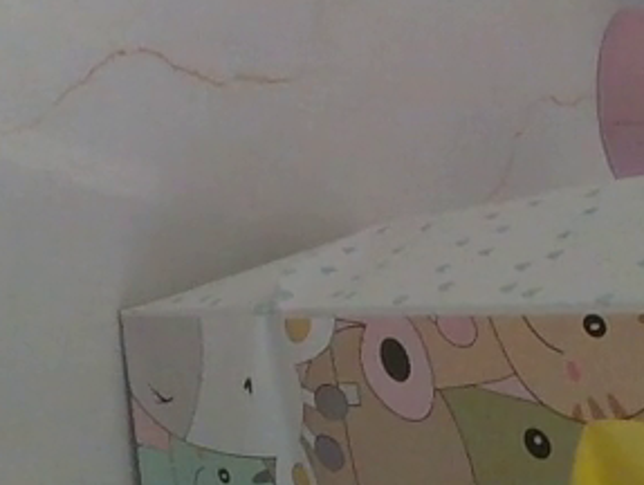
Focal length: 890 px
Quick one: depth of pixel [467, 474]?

17.2 centimetres

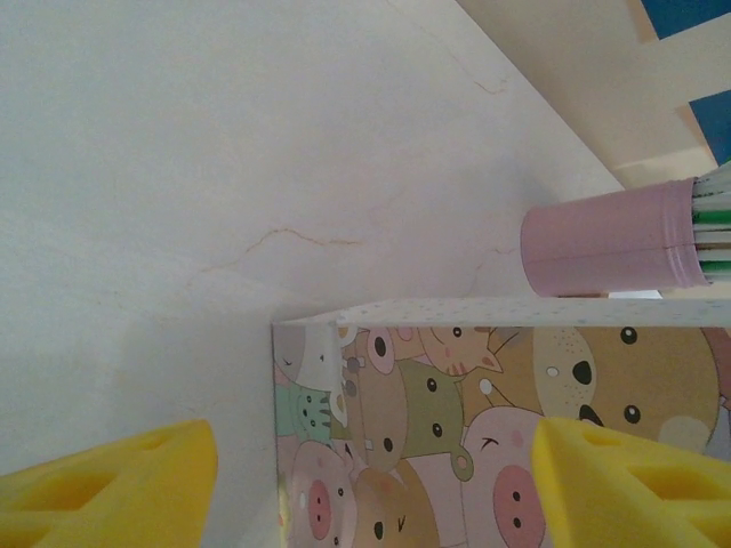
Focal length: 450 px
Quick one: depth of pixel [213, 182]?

25.0 centimetres

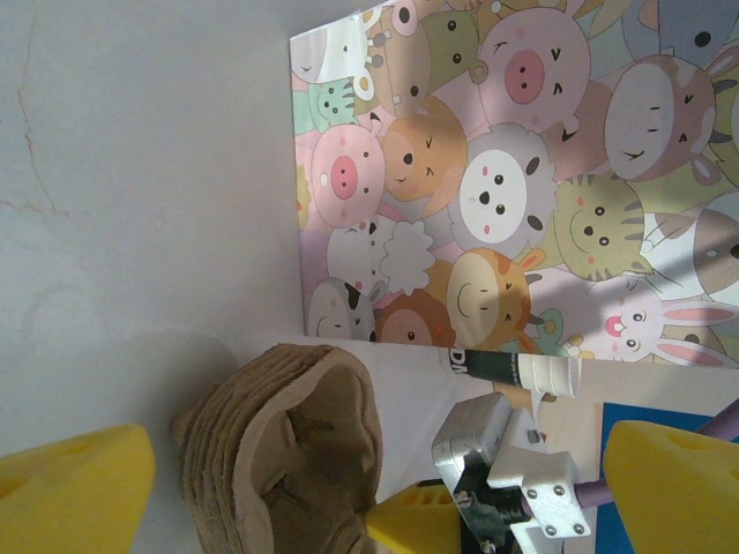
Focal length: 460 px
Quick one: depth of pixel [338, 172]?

30.3 centimetres

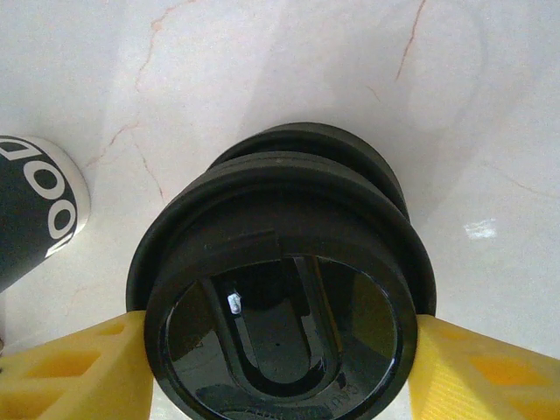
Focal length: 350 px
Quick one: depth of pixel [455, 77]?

12.5 centimetres

